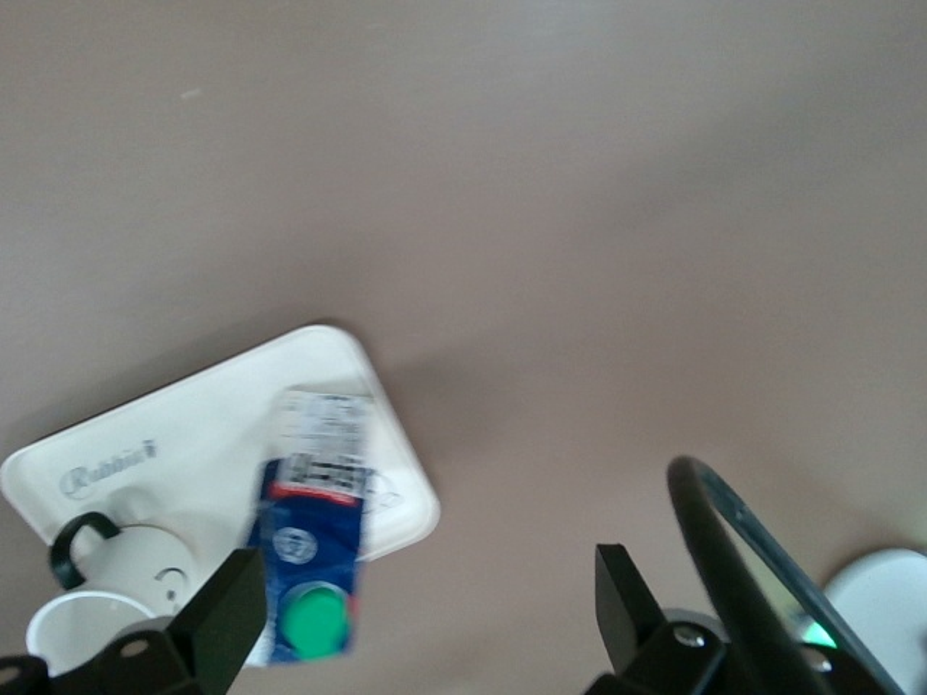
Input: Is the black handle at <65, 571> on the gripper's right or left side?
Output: Left, judging by the image.
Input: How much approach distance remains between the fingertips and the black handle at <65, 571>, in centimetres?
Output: 23.0 cm.
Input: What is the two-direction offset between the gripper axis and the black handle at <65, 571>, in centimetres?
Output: Move the gripper 27.9 cm left and 12.9 cm down.
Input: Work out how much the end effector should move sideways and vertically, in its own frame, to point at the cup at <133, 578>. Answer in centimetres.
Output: To line the gripper up with the cup at <133, 578> in its own frame, it should move 23.8 cm left and 14.2 cm down.
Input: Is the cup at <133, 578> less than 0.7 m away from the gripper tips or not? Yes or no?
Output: Yes
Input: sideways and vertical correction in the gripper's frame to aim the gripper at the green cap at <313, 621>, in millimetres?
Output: The in-plane displacement from the gripper axis to the green cap at <313, 621> amounts to 74 mm left and 110 mm down.
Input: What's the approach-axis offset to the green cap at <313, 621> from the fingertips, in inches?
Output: Approx. 5.4 in.
